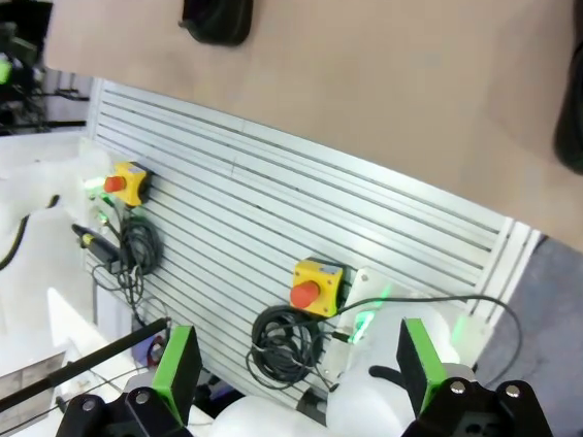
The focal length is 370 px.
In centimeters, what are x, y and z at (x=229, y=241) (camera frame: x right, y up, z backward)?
(-12.3, -4.6, -73.6)

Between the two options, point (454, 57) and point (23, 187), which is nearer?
point (454, 57)

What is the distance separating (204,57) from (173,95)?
0.085 meters

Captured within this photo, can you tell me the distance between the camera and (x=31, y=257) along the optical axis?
5.864 ft

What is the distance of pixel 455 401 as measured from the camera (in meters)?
0.088

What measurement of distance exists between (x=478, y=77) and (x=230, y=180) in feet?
1.580

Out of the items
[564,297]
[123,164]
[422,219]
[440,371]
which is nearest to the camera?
[440,371]

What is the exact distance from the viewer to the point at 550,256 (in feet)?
3.517

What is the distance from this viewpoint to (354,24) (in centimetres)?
40.8

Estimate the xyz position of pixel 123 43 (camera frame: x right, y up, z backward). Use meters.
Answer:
(-0.314, 0.328, -0.601)

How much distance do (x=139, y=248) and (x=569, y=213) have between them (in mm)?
841

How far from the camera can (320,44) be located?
433mm

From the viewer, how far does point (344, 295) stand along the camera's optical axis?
0.627m

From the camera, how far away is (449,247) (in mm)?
535

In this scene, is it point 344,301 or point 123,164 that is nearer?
point 344,301

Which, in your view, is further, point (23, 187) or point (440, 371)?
point (23, 187)

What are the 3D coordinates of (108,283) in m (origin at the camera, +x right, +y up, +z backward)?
(-0.515, -0.183, -0.963)

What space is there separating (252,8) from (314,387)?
66.9 cm

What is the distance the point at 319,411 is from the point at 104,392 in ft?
2.194

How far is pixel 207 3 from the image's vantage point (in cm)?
40.6

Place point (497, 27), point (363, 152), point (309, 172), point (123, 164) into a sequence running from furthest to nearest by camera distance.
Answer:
point (123, 164) > point (309, 172) > point (363, 152) > point (497, 27)

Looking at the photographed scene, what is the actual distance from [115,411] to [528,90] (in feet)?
1.430

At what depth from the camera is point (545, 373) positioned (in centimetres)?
112.3
